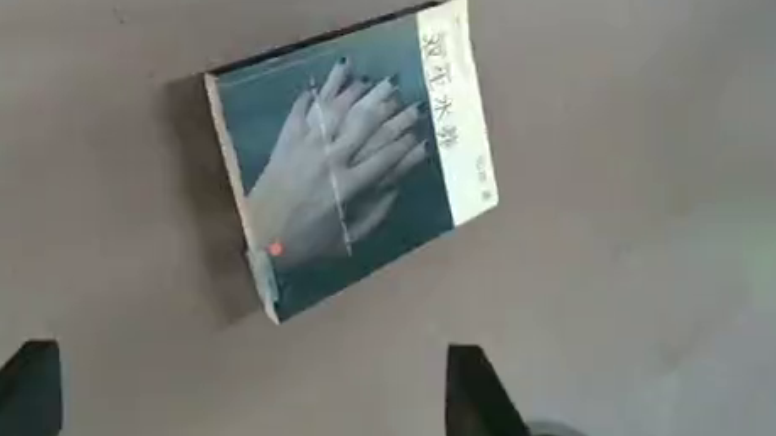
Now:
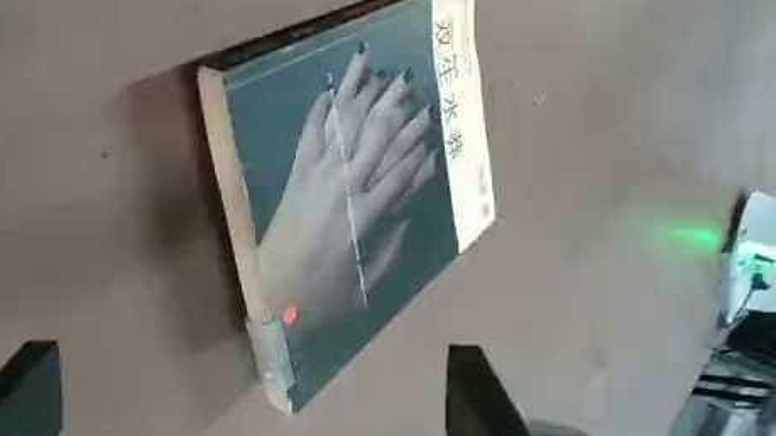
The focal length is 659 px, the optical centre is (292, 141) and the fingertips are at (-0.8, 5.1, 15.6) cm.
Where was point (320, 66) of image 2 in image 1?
[304, 72]
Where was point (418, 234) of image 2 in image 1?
[407, 205]
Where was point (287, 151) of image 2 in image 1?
[272, 133]
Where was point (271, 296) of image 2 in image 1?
[258, 234]
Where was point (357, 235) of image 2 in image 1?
[341, 199]
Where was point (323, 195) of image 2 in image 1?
[306, 166]
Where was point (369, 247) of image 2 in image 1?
[353, 209]
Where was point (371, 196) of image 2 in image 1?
[355, 171]
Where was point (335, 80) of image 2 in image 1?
[318, 82]
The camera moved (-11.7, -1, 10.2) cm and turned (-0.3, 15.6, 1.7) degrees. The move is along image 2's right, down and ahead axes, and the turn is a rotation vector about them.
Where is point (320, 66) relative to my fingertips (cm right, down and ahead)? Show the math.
Same point in image 1: (304, 72)
Lens distortion: small
With the camera's turn undone = (304, 72) rotated by (0.3, -15.6, -1.7) degrees = (119, 69)
Disparity in x = 119 - 320 = -201 px
Pixels from centre = 119 - 292 = -173 px
Depth = (focal length * move right - pixels from centre * move ahead) / disparity = (659 * (-11.7) - (-173) * 10.2) / (-201) = (-7710.3 - (-1764.6)) / (-201) = -5945.7 / (-201) = 29.6 cm
Right of the camera = (x - centre x) * depth / focal length = (320 - 292) * 29.6 / 659 = 1.3 cm
Down from the camera = (y - centre y) * depth / focal length = (66 - 141) * 29.6 / 659 = -3.4 cm
Offset = (right, down, depth) - fingertips = (1.3, -3.4, 29.6) - (-0.8, 5.1, 15.6) = (2.1, -8.5, 14.0) cm
Between the fingers? no
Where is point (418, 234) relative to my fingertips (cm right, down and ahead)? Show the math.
Same point in image 1: (407, 205)
Lens distortion: small
With the camera's turn undone = (407, 205) rotated by (0.3, -15.6, -1.7) degrees = (228, 200)
Disparity in x = 228 - 418 = -190 px
Pixels from centre = 228 - 292 = -64 px
Depth = (focal length * move right - pixels from centre * move ahead) / disparity = (659 * (-11.7) - (-64) * 10.2) / (-190) = (-7710.3 - (-652.8)) / (-190) = -7057.5 / (-190) = 37.1 cm
Right of the camera = (x - centre x) * depth / focal length = (418 - 292) * 37.1 / 659 = 7.1 cm
Down from the camera = (y - centre y) * depth / focal length = (234 - 141) * 37.1 / 659 = 5.2 cm
Offset = (right, down, depth) - fingertips = (7.1, 5.2, 37.1) - (-0.8, 5.1, 15.6) = (7.9, 0.1, 21.5) cm
Between the fingers? no
